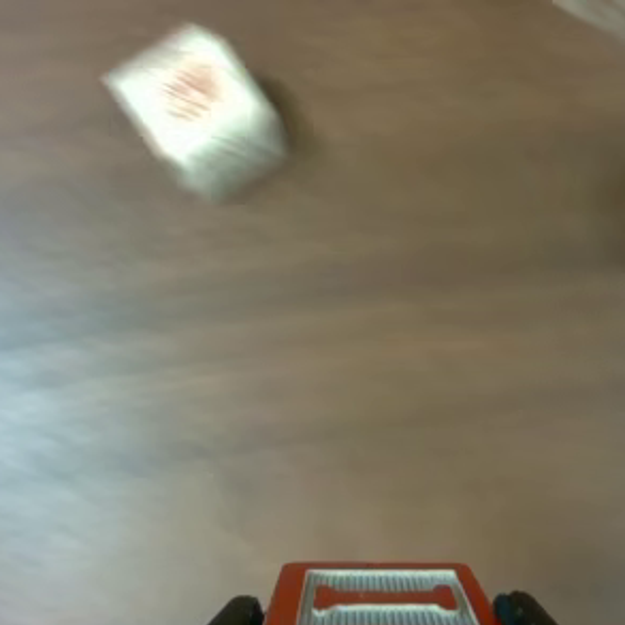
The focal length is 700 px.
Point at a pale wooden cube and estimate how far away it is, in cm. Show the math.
Position in the image: (184, 88)
Endpoints: (154, 148), (251, 78)
Size in the image = √((251 − 154)² + (148 − 78)²) = 120 px
Actual size ≈ 3.3 cm
Distance from the camera = focal length × actual size / size in the image = 700 × 3.3 / 120 = 19.2 cm
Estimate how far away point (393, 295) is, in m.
0.221
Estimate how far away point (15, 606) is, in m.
0.210
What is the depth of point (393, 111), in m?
0.225
